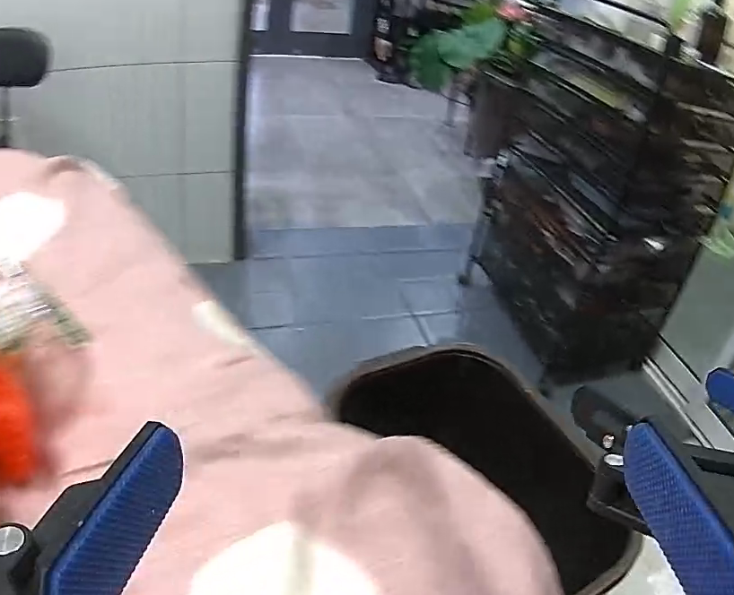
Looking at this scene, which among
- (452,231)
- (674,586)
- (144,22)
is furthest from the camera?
(452,231)

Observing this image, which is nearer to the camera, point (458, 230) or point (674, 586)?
point (674, 586)

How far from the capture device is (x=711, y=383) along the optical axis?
0.24 m

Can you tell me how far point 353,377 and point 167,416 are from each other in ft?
1.01

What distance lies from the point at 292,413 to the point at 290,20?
14.739 ft

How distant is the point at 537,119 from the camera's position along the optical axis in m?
1.25

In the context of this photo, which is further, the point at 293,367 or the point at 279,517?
the point at 293,367

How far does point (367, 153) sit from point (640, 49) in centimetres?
193.8

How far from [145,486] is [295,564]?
11.4 cm

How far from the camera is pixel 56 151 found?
1.23 m

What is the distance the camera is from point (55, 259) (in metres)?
0.32

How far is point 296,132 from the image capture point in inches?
111.99

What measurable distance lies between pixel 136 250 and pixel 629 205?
94.1 centimetres

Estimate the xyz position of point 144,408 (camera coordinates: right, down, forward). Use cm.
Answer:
(-10.3, 5.2, 23.7)

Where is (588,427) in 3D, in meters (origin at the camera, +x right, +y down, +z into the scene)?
(0.084, 0.051, 0.196)

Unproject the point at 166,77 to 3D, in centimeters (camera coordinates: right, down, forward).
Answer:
(-49.5, -52.6, 120.2)

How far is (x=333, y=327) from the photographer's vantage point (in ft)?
4.62

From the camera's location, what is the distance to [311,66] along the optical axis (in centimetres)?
400.8

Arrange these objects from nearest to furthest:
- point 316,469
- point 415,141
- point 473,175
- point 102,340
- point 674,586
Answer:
point 316,469 → point 102,340 → point 674,586 → point 473,175 → point 415,141

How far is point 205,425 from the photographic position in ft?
0.76

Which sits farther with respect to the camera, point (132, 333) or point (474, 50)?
point (474, 50)

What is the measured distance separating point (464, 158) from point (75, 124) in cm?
207.3

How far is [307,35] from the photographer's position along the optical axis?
4169 mm
